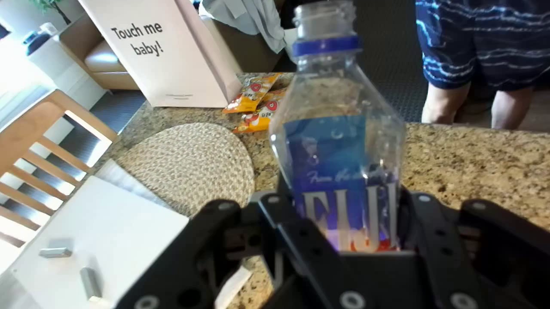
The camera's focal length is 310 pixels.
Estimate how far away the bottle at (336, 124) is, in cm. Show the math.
True span ≈ 5.6 cm
Endpoints: (271, 120), (405, 130)
Span in pixels = √((405 − 271)² + (130 − 120)²) = 134 px
Distance from the camera = focal length × true span ÷ span in pixels = 310 × 5.6 ÷ 134 = 13.0 cm
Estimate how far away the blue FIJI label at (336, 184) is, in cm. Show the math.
True span ≈ 4.0 cm
Endpoints: (293, 190), (387, 179)
Span in pixels = √((387 − 293)² + (190 − 179)²) = 95 px
Distance from the camera = focal length × true span ÷ span in pixels = 310 × 4.0 ÷ 95 = 13.1 cm
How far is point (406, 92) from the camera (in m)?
1.679
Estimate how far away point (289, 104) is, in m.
0.135
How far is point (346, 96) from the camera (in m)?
0.129
